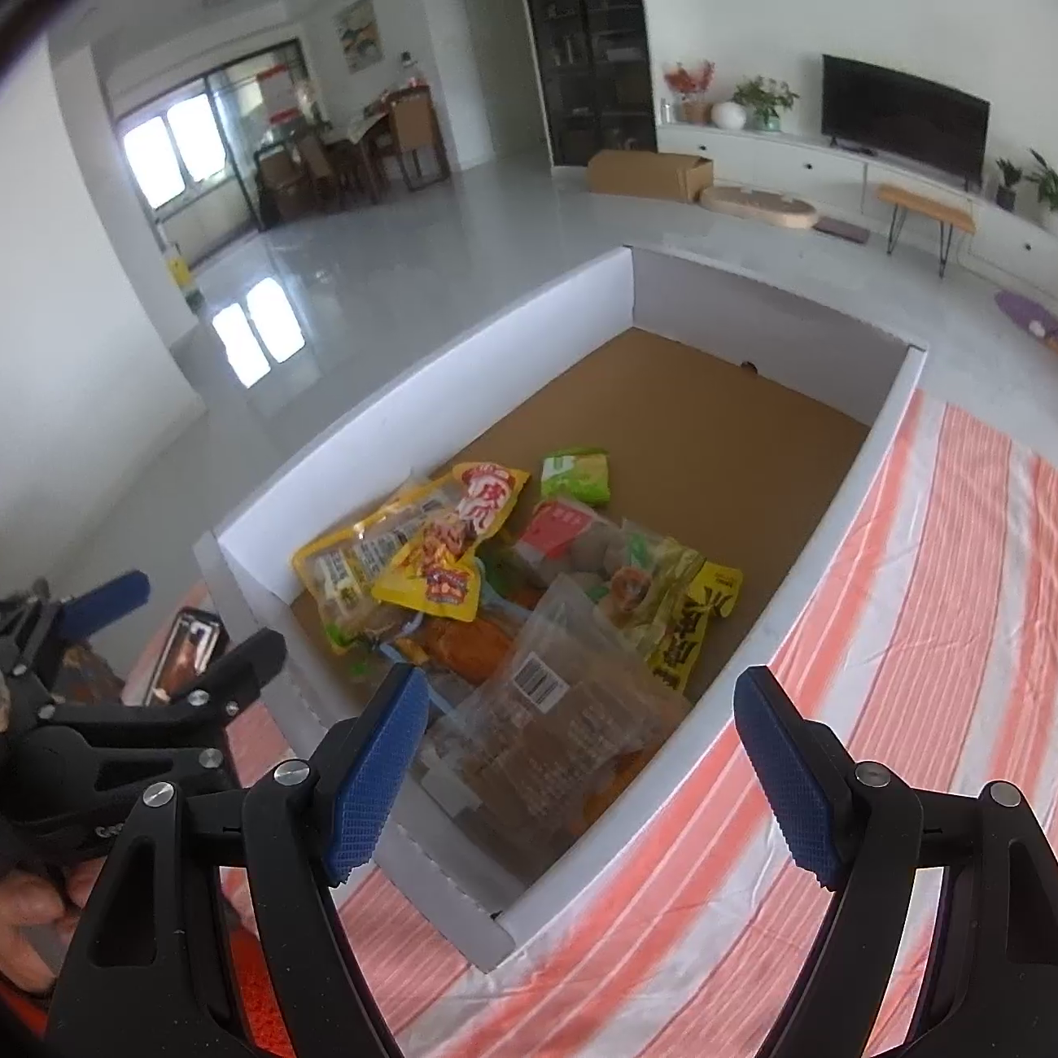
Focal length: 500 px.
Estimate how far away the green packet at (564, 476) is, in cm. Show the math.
Actual size ≈ 4.8 cm
Edges: (541, 476), (607, 476)
Apparent size = 607 − 541 = 66 px
Distance from the camera = focal length × actual size / apparent size = 500 × 4.8 / 66 = 36.4 cm
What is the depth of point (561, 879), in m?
0.147
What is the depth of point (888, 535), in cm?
32.5
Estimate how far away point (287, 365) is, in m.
1.771
